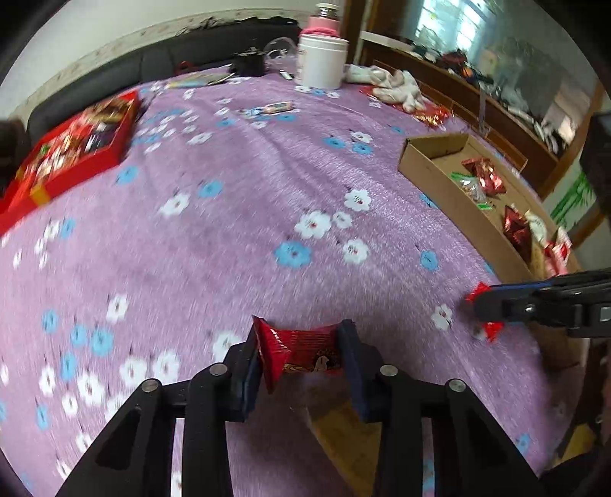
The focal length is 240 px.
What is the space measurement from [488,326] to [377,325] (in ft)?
0.247

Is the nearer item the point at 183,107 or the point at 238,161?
the point at 238,161

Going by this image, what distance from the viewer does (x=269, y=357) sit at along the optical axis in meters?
0.097

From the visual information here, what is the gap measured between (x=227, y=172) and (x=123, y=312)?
0.143 metres

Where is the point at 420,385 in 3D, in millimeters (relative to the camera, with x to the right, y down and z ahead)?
(44, 45, 70)

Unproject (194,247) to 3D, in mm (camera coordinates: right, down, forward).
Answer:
(-74, -11, 150)

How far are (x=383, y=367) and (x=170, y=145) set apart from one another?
0.918ft

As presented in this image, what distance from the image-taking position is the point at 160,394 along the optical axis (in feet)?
0.201

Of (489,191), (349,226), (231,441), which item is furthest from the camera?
(489,191)

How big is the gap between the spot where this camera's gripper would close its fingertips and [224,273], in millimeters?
58

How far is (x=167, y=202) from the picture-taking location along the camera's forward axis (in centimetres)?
16.8

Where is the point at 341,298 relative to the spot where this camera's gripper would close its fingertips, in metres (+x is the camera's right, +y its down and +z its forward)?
(0.025, -0.013, 0.014)

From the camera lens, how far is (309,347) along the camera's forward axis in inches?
4.11

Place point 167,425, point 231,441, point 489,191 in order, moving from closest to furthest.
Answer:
1. point 167,425
2. point 231,441
3. point 489,191

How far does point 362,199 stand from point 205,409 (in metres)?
0.187

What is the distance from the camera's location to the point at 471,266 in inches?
6.45

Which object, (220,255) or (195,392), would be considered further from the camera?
(220,255)

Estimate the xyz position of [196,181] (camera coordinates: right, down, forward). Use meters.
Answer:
(-0.092, -0.071, 0.182)

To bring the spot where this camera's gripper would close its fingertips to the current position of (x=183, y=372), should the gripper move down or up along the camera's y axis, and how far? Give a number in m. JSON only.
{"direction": "down", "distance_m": 0.026}

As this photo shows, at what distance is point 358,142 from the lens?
240 millimetres

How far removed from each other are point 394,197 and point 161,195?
20.1 centimetres

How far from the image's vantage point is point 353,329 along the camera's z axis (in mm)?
103

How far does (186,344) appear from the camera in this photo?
0.118 m

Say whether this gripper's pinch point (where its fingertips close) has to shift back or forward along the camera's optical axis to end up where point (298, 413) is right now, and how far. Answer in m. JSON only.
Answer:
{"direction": "back", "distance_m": 0.024}

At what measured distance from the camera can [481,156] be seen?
268mm

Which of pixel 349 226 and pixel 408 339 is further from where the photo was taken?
pixel 349 226

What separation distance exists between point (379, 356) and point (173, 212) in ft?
0.567
